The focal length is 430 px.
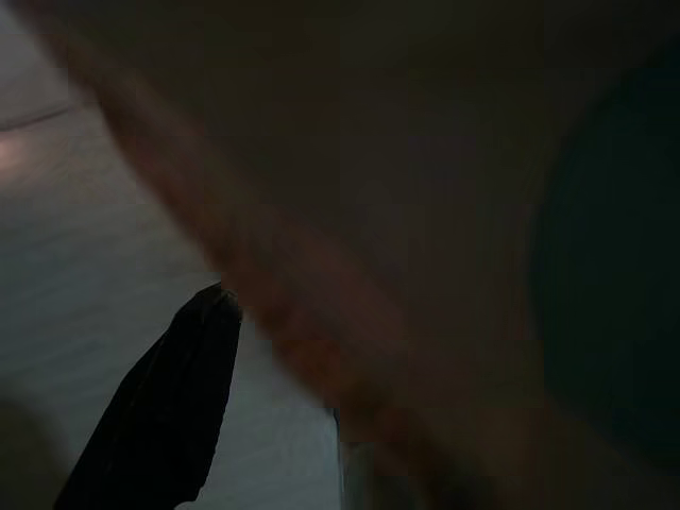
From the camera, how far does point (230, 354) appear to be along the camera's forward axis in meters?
0.10

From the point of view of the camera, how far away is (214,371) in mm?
90
